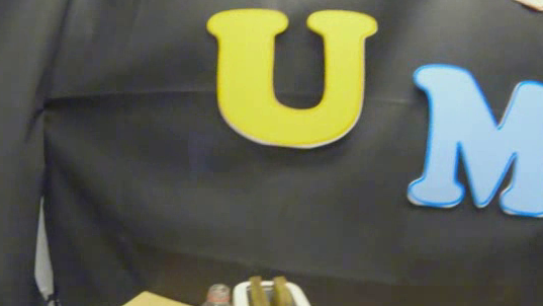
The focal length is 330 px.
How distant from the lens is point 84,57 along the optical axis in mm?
714

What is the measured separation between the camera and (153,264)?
69.6cm

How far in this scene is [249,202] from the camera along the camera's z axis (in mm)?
651

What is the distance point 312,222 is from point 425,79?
0.403 metres

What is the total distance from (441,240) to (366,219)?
18.3 cm

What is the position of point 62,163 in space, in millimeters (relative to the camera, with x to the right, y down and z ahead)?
(-548, 20, 725)

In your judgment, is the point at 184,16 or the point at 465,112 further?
the point at 184,16

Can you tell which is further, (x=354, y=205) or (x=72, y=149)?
(x=72, y=149)

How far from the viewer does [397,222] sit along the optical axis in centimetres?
60.6

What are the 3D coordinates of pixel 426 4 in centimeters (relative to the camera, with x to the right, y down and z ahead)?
(36.2, -37.5, 58.9)

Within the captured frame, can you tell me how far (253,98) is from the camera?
0.650 meters

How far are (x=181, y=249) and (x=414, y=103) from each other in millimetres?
615

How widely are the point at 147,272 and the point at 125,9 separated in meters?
0.766

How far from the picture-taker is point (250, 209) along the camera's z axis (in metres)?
0.651

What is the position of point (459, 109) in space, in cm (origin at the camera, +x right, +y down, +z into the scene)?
(39.0, -10.8, 57.7)

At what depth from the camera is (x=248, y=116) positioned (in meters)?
0.652

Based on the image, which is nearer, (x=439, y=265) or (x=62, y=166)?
(x=439, y=265)

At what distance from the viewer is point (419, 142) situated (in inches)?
23.58

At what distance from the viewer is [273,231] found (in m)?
0.645

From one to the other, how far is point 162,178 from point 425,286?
64.8cm

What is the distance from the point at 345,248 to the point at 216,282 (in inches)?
11.87
